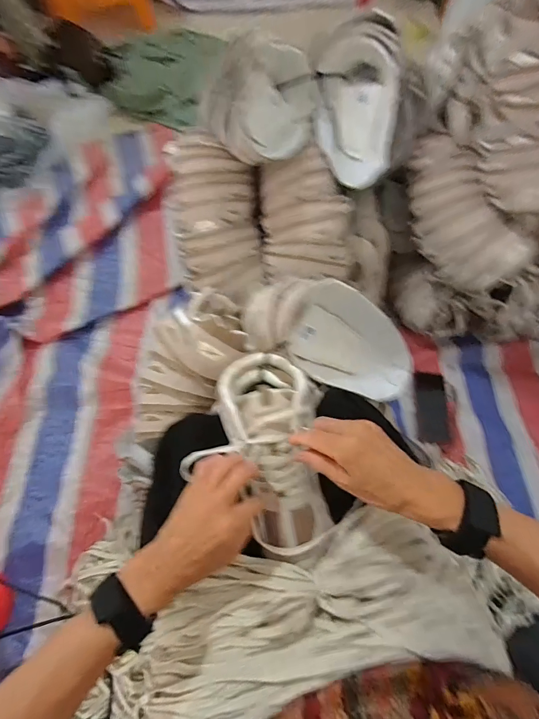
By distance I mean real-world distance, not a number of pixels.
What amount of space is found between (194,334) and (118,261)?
569 mm

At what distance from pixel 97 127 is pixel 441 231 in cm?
111.9

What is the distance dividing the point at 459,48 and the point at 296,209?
0.422 metres

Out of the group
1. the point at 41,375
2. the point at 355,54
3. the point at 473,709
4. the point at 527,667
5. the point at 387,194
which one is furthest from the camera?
the point at 387,194

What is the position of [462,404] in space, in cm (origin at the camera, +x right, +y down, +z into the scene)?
(43.2, 10.0, 80.8)

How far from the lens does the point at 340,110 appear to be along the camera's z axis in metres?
0.701

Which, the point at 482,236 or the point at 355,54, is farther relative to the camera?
the point at 355,54

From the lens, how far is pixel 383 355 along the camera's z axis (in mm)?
591

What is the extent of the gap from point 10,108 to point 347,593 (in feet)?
4.613

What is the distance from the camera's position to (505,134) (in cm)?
57.6

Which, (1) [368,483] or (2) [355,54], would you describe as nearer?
(1) [368,483]

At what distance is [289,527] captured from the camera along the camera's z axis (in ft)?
1.272

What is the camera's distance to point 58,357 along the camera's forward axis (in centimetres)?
78.9

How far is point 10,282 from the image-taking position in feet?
2.870

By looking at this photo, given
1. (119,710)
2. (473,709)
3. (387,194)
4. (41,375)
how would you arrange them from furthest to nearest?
(387,194) > (41,375) > (119,710) > (473,709)

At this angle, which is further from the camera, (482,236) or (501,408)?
(501,408)

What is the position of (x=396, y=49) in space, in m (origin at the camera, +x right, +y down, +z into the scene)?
(0.225, -0.549, 0.640)

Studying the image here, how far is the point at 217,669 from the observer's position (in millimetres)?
327

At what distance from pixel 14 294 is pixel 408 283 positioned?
36.60 inches

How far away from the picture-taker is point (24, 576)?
24.77 inches

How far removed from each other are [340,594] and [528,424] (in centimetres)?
66.6

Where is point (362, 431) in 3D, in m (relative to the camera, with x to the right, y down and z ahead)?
(0.083, 0.064, 0.319)

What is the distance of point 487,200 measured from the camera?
2.050 feet
